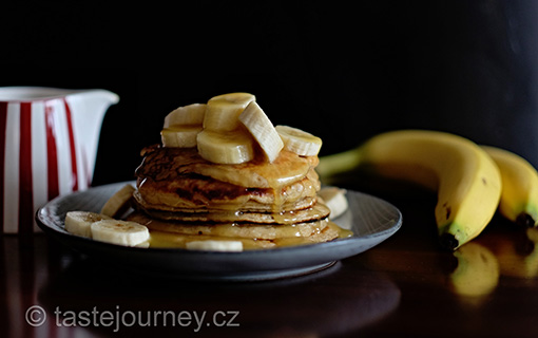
Of the whole banana at (435, 172) and the banana slice at (262, 130), the more remote from the camera is the whole banana.
The vector from the pancake at (231, 199) to the dark gray plate at (226, 265) has a length of 5.0 cm.
The direct distance between the banana slice at (262, 130) and the whole banana at (435, 172) works out to 22.8 cm.
